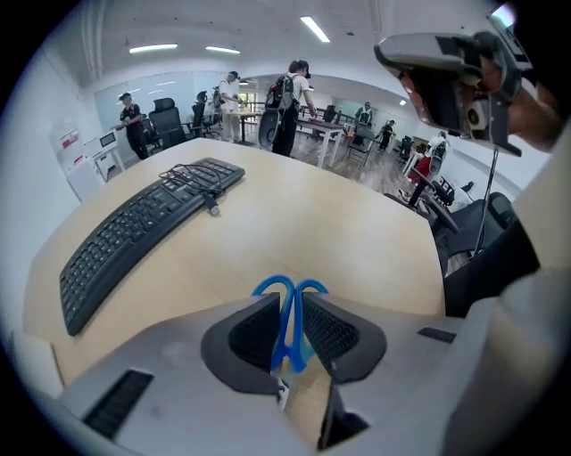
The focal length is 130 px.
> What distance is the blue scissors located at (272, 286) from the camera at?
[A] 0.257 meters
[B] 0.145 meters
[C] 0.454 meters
[B]
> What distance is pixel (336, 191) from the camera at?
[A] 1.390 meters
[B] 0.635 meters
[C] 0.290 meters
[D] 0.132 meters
[C]
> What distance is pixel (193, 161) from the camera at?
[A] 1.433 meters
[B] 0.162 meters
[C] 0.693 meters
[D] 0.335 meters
[D]
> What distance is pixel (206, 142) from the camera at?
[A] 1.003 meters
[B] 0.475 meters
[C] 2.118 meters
[B]
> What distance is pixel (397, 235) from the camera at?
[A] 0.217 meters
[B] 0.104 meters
[A]
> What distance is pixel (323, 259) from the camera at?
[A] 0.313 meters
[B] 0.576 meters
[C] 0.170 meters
[C]
